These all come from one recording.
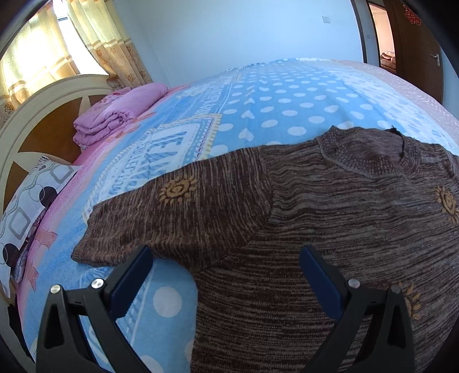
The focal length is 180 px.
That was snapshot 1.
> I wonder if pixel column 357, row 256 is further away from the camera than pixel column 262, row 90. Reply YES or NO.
NO.
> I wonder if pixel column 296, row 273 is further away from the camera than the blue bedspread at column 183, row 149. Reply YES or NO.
NO.
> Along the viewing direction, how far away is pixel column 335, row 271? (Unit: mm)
69 mm.
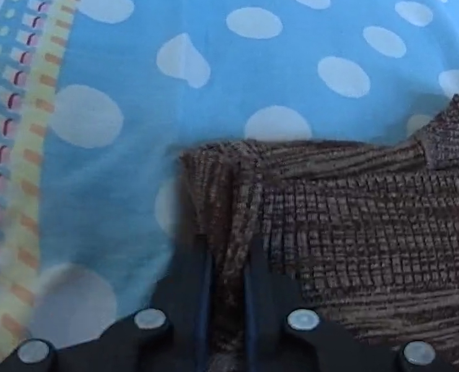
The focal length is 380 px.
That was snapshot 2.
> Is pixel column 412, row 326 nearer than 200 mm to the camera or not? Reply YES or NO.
YES.
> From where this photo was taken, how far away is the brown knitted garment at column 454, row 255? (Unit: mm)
133 mm.
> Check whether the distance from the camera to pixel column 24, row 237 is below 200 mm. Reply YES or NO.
YES.
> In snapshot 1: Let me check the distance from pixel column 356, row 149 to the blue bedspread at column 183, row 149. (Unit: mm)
271 mm.
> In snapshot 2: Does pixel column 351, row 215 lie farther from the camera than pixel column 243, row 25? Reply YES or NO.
NO.
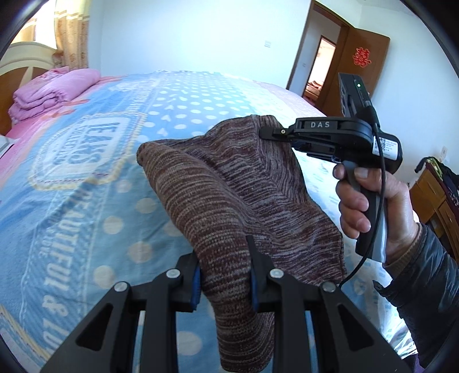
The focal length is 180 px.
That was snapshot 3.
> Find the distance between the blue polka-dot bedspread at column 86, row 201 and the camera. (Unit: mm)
206 mm.
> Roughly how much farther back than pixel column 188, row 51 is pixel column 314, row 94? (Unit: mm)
2165 mm.
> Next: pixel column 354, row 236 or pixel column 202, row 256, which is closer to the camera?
Pixel column 202, row 256.
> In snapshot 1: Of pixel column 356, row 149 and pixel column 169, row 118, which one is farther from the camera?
Pixel column 169, row 118.
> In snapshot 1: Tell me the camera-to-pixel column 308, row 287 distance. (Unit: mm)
105 mm.
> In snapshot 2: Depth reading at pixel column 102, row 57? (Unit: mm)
153 mm.
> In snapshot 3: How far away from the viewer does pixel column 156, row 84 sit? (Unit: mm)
654 mm.
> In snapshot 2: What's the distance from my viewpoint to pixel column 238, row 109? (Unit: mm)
158 mm.
